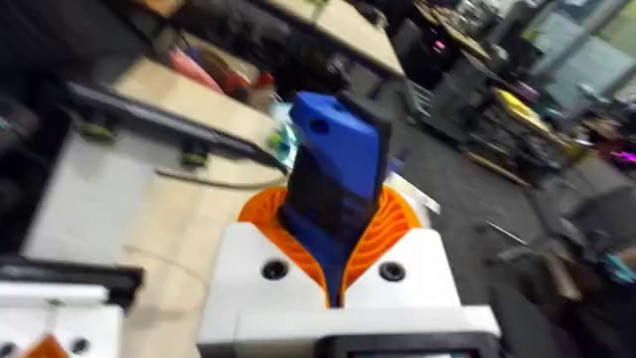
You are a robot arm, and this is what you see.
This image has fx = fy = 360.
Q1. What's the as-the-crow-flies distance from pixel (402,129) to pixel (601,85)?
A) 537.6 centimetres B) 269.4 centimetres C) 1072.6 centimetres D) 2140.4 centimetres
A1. B

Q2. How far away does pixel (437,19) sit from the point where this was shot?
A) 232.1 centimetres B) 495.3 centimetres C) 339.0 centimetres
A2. B

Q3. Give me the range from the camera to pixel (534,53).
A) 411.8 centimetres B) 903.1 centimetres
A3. A

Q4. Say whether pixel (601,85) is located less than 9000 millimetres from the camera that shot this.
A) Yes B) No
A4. A

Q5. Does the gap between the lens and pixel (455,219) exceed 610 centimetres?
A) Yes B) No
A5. B

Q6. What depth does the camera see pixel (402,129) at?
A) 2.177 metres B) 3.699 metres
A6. B

